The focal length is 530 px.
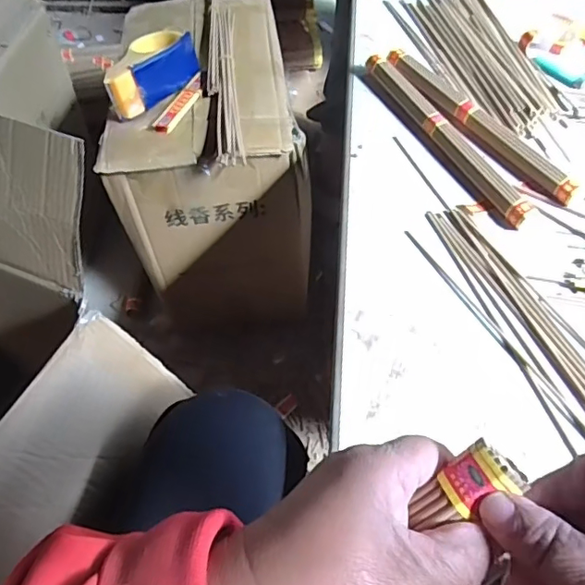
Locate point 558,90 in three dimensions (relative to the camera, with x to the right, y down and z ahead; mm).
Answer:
(337, -257, 680)

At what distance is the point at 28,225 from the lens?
0.513 meters

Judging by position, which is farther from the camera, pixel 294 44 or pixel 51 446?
pixel 294 44

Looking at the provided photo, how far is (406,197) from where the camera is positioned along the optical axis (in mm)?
580

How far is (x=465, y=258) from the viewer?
524 mm

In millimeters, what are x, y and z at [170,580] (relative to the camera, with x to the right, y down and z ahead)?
(-43, 102, 186)

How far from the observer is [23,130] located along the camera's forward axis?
1.595ft

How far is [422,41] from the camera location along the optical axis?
752 mm

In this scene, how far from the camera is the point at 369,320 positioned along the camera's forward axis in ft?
1.608

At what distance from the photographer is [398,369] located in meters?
0.462

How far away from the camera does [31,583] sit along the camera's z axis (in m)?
0.198

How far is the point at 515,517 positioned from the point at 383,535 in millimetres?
50

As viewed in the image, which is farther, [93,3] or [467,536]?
[93,3]

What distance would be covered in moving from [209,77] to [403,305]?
452mm

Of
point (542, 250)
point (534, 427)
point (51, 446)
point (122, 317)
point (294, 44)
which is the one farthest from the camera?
point (294, 44)

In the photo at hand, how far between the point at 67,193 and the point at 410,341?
340mm

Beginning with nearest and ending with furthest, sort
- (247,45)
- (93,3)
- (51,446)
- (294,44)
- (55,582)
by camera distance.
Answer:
(55,582), (51,446), (247,45), (294,44), (93,3)

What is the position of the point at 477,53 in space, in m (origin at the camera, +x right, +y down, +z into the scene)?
(0.251, -0.326, 0.728)

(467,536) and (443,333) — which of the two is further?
(443,333)

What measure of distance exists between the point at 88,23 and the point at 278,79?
1.204 metres

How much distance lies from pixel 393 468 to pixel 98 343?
0.390 metres

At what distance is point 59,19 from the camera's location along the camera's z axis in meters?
1.634

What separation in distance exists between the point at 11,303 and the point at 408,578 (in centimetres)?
78.6
